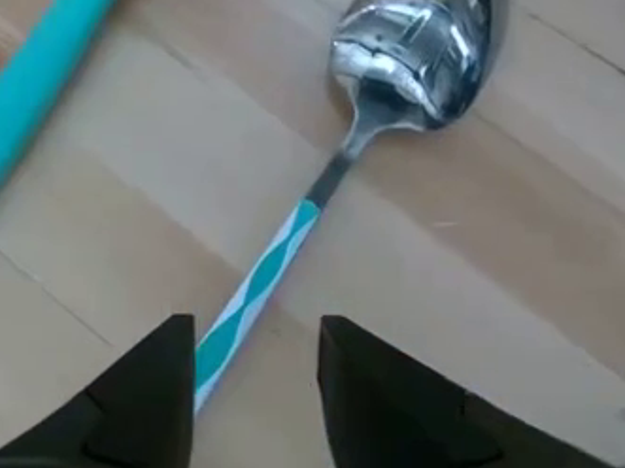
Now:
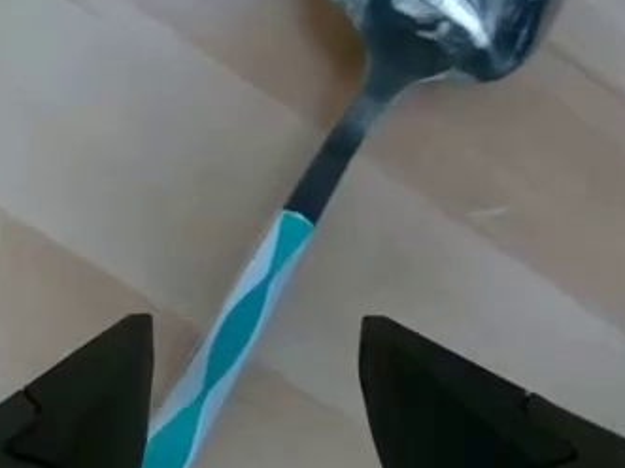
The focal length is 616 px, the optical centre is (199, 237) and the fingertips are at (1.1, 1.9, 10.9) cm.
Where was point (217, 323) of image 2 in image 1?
[256, 264]
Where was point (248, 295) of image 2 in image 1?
[276, 248]
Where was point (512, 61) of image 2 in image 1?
[452, 119]
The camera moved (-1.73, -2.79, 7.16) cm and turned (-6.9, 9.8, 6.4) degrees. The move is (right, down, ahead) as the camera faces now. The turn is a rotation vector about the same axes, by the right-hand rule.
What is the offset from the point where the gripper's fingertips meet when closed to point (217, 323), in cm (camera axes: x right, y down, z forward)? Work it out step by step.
Match in image 1: (256, 264)
Lens distortion: small
Without the rotation = (256, 264) rotated by (6.9, -9.8, -6.4) degrees = (149, 189)
Disparity in y = 189 - 323 = -134 px
Pixels from centre = 189 - 237 = -48 px
Depth = (focal length * move down - pixels from centre * move ahead) / disparity = (616 * (-2.79) - (-48) * 7.16) / (-134) = (-1718.64 - (-343.68)) / (-134) = -1374.96 / (-134) = 10.3 cm
Right of the camera = (x - centre x) * depth / focal length = (217 - 199) * 10.3 / 616 = 0.3 cm
Down from the camera = (y - centre y) * depth / focal length = (323 - 237) * 10.3 / 616 = 1.4 cm
Offset = (right, down, depth) - fingertips = (0.3, 1.4, 10.3) - (1.1, 1.9, 10.9) = (-0.8, -0.5, -0.6) cm
Between the fingers? yes
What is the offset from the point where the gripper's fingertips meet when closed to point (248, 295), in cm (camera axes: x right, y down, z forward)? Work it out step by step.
Match in image 1: (276, 248)
Lens distortion: small
Without the rotation = (276, 248) rotated by (6.9, -9.8, -6.4) degrees = (167, 171)
Disparity in y = 171 - 295 = -124 px
Pixels from centre = 171 - 237 = -66 px
Depth = (focal length * move down - pixels from centre * move ahead) / disparity = (616 * (-2.79) - (-66) * 7.16) / (-124) = (-1718.64 - (-472.56)) / (-124) = -1246.08 / (-124) = 10.0 cm
Right of the camera = (x - centre x) * depth / focal length = (248 - 199) * 10.0 / 616 = 0.8 cm
Down from the camera = (y - centre y) * depth / focal length = (295 - 237) * 10.0 / 616 = 0.9 cm
Offset = (right, down, depth) - fingertips = (0.8, 0.9, 10.0) - (1.1, 1.9, 10.9) = (-0.3, -1.0, -0.9) cm
Between the fingers? maybe
